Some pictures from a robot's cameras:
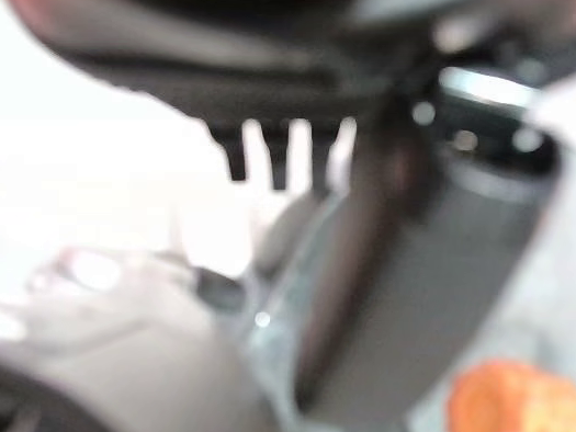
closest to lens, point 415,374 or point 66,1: Point 66,1
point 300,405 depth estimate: 92 mm
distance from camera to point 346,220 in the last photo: 65 mm
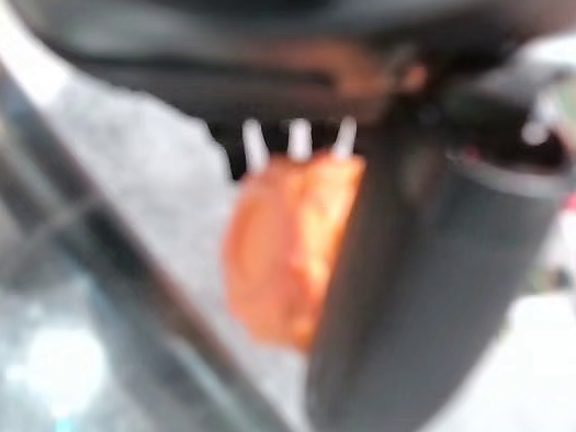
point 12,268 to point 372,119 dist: 175 mm
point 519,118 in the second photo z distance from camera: 47 mm
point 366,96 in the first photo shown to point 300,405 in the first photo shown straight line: 82 mm
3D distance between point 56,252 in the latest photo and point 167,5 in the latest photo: 144 mm
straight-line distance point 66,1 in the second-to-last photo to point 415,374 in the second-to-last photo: 87 mm
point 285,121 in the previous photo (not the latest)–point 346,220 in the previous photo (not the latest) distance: 24 mm
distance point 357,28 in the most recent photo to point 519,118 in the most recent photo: 26 mm
